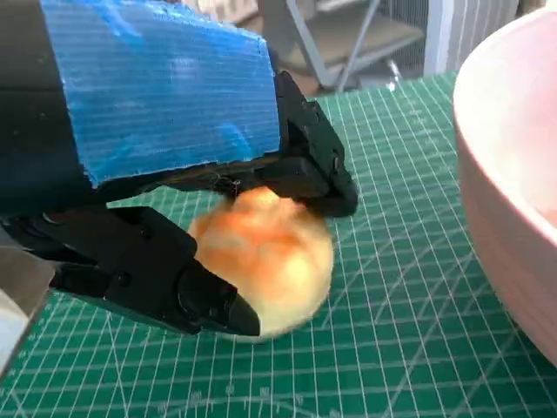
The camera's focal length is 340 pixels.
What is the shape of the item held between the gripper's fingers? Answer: The item held by the gripper is rounded.
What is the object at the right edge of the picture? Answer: A pink bowl
Guess how far the spot at pixel (248,348) is from the lens. I need it in millimetres. Answer: 164mm
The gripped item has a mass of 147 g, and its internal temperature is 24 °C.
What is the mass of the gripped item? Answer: The mass of the gripped item is 147 g.
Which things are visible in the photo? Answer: The photo shows a black gripper with blue tape, a bread roll, a pink bowl, a green cutting mat with a grid, and a chair in the background.
Report the depth difference of the roll at (271,252) with respect to the spot at pixel (228,298). I need it in millimetres. Answer: 29mm
